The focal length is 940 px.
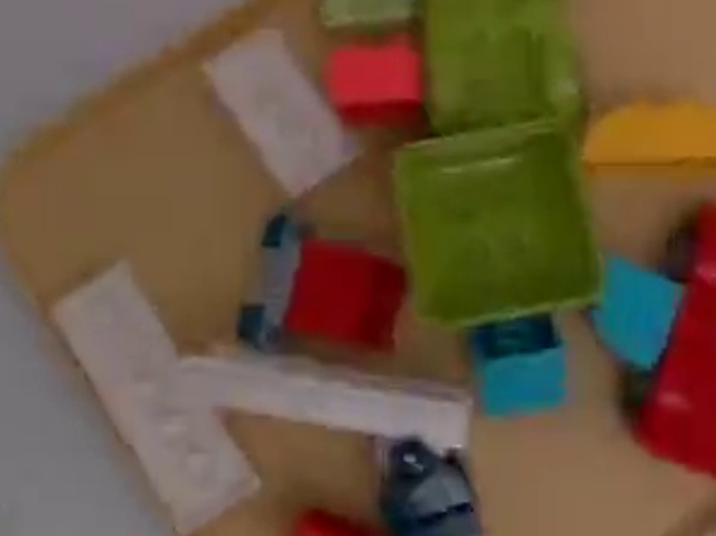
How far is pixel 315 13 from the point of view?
0.371 metres

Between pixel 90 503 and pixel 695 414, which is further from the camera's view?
pixel 90 503

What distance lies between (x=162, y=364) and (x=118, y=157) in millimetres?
84

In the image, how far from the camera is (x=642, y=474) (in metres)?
0.351

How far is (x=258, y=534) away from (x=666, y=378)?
0.157m

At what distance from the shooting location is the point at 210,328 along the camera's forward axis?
36.4cm

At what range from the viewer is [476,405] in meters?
0.356

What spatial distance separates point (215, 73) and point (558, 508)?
21.0 centimetres

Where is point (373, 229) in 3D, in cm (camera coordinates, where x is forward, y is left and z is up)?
(36.2, -0.6, 1.5)

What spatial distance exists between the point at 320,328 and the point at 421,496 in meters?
0.067

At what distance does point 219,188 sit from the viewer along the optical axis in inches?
14.54

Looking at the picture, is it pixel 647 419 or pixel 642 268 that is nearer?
pixel 647 419

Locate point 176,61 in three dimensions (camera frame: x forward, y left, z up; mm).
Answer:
(374, 72, 83)

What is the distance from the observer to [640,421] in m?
0.333

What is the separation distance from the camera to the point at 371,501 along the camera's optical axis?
0.353 metres

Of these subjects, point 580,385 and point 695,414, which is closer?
point 695,414

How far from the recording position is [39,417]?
370 mm

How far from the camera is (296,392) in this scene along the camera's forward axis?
32.2 cm

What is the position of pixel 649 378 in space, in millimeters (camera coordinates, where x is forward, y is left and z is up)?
(334, -104, -39)

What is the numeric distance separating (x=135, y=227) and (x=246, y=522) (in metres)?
0.118

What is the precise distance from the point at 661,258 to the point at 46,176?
24.1 centimetres
